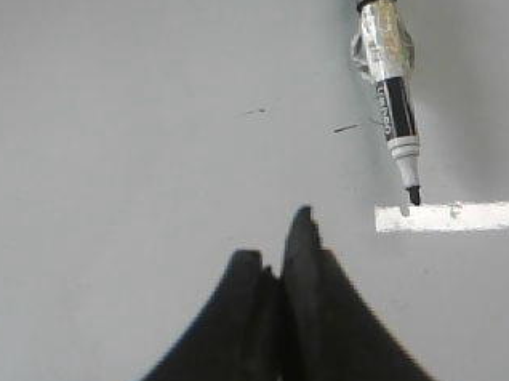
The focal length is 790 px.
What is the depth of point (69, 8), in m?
0.394
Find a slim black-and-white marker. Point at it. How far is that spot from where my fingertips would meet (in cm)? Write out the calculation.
Where the fingertips would meet: pixel (283, 353), depth: about 11.6 cm
Slim black-and-white marker: pixel (384, 66), depth: about 35.8 cm
Ahead = object depth - fingertip depth = 35.8 - 11.6 = 24.2 cm
Right of the fingertips: about 4.5 cm
Down from the fingertips: about -6.2 cm
Total distance = sqrt(ahead^2 + right^2 + down^2) = sqrt(24.2^2 + 4.5^2 + (-6.2)^2) = 25.4 cm
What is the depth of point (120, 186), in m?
0.376
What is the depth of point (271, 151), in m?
0.378
